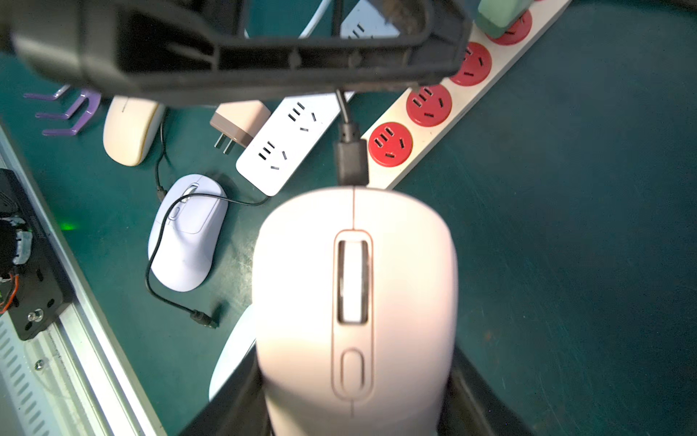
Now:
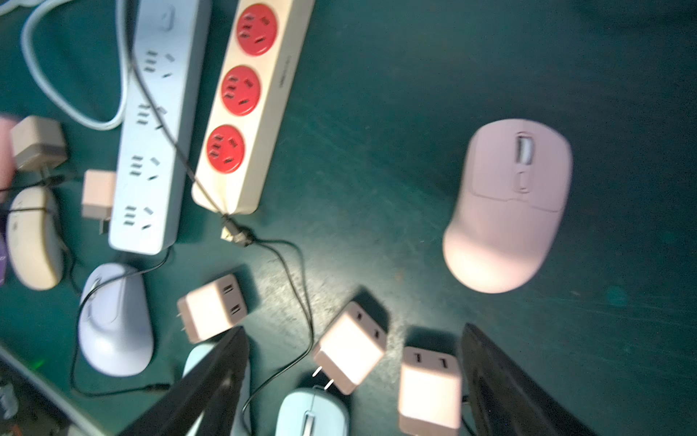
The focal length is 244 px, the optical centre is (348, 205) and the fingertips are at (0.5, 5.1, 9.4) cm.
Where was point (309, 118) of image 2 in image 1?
[463, 158]
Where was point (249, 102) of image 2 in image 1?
[434, 118]
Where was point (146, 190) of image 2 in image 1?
[292, 137]
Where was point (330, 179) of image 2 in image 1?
[459, 217]
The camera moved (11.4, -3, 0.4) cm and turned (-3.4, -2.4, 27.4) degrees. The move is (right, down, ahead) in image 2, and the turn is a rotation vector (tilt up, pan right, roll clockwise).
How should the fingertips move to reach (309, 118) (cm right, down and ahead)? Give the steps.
Match in image 1: (463, 158)
Lens distortion: small
Corrected for the turn = (463, 158) rotated by (3.4, 2.4, -27.4) degrees = (438, 90)
Shift in x = 438 − 309 = 129 px
Pixels from centre = 438 − 348 = 90 px
Depth = (focal length × move right − pixels from centre × move ahead) / shift = (244 × 11.4 − 90 × 0.4) / 129 = (2781.6 − 36) / 129 = 2745.6 / 129 = 21.3 cm
Right of the camera ≈ -3.4 cm
Down from the camera ≈ -7.0 cm
From the fingertips = (right, down, depth) − fingertips = (-3.4, -7.0, 21.3) − (0.5, 5.1, 9.4) = (-3.9, -12.1, 11.9) cm
If I closed now, would that point be between the fingertips? no
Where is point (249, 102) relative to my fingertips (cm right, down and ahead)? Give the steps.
Match in image 1: (434, 118)
Lens distortion: small
Corrected for the turn = (434, 118) rotated by (3.4, 2.4, -27.4) degrees = (392, 67)
Shift in x = 392 − 249 = 143 px
Pixels from centre = 392 − 348 = 44 px
Depth = (focal length × move right − pixels from centre × move ahead) / shift = (244 × 11.4 − 44 × 0.4) / 143 = (2781.6 − 17.6) / 143 = 2764 / 143 = 19.3 cm
Right of the camera ≈ -7.9 cm
Down from the camera ≈ -7.6 cm
From the fingertips = (right, down, depth) − fingertips = (-7.9, -7.6, 19.3) − (0.5, 5.1, 9.4) = (-8.4, -12.7, 9.9) cm
If I closed now, would that point be between the fingertips? no
